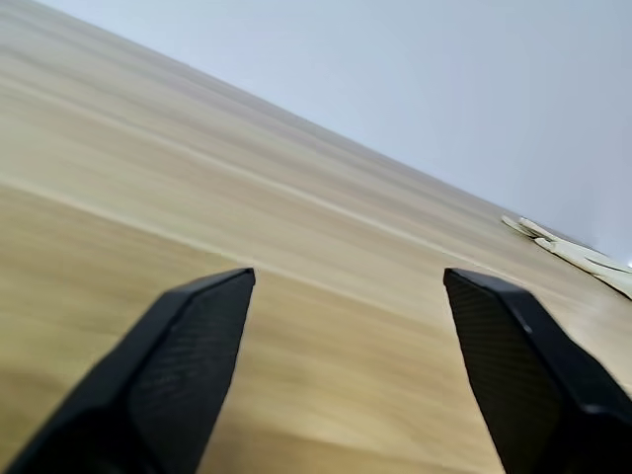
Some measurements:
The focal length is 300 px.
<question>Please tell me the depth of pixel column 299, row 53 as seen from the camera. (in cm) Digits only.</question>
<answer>51.4</answer>
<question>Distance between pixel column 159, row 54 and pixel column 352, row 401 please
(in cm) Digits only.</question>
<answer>61.3</answer>
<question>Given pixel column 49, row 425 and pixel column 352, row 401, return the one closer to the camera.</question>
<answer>pixel column 49, row 425</answer>
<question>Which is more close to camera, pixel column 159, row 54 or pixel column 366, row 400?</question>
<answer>pixel column 366, row 400</answer>
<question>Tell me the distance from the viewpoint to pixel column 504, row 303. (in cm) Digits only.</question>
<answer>6.7</answer>
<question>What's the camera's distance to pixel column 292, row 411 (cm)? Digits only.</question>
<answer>11.1</answer>
